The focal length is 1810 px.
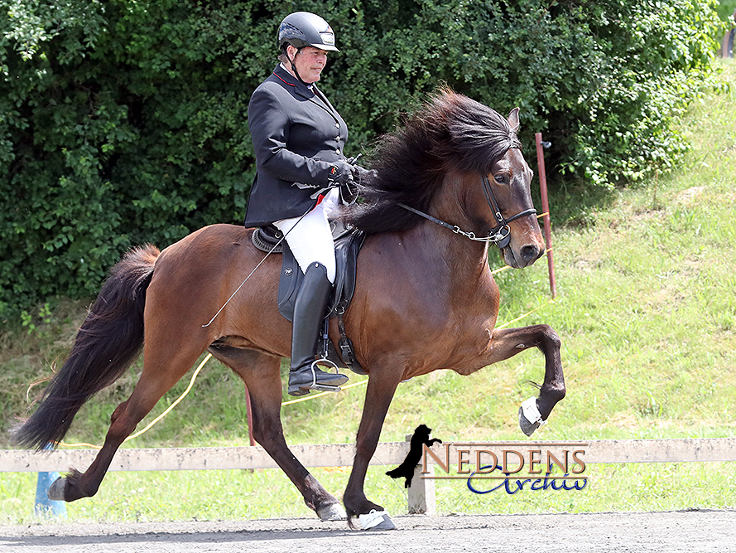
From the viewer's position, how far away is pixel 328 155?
1142 cm

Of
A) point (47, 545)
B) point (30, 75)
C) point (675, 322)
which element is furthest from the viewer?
point (30, 75)

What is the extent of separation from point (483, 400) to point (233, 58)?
8.18m

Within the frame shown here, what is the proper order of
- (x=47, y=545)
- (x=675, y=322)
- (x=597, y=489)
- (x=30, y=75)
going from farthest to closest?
(x=30, y=75), (x=675, y=322), (x=597, y=489), (x=47, y=545)

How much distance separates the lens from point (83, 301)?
26020mm

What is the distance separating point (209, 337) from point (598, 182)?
13.6 meters

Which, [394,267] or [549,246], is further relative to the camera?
[549,246]

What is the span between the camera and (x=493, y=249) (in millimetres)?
24559

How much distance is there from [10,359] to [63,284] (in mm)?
1455

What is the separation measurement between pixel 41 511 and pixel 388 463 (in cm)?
290

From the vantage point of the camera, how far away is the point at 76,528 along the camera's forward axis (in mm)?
12557

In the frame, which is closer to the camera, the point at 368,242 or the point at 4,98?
the point at 368,242

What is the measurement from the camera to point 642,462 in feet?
42.6

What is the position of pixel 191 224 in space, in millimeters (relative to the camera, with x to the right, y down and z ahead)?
(-2573, -761, 26343)

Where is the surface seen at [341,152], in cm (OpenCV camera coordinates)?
(-18, -82, 1196)

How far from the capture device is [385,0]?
82.6 feet

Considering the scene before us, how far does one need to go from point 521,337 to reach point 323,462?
9.77 ft

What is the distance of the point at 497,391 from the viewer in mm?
19619

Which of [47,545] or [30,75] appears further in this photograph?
[30,75]

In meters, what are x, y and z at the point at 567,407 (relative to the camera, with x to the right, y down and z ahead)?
(2.04, 1.34, 18.45)

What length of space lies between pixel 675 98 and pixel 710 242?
4679 millimetres

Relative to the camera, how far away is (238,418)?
21.2 metres

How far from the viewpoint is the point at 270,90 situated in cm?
1113
